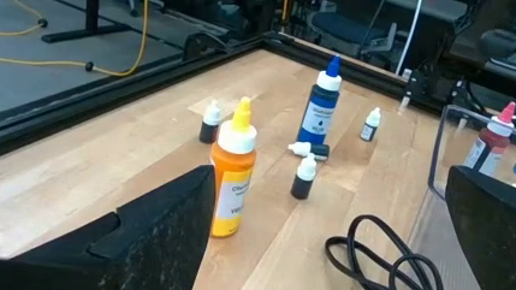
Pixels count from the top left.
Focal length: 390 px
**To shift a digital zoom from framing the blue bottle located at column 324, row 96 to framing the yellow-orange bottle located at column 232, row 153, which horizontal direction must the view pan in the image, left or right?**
Left.

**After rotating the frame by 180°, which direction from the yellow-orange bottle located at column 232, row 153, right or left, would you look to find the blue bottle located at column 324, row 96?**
Left.

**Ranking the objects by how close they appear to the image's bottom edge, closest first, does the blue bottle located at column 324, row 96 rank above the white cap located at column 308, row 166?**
No.

